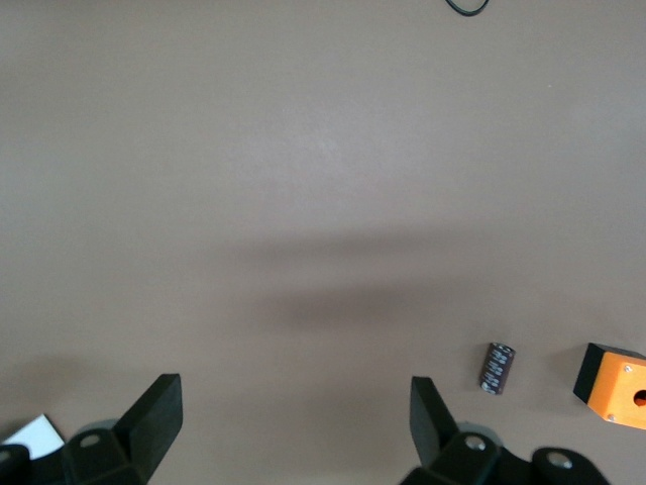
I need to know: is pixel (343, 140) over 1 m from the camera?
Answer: No.
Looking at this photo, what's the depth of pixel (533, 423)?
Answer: 0.542 m.
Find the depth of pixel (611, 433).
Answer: 0.542 m.
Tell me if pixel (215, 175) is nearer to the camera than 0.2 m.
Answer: No.
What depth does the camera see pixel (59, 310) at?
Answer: 0.537 m.
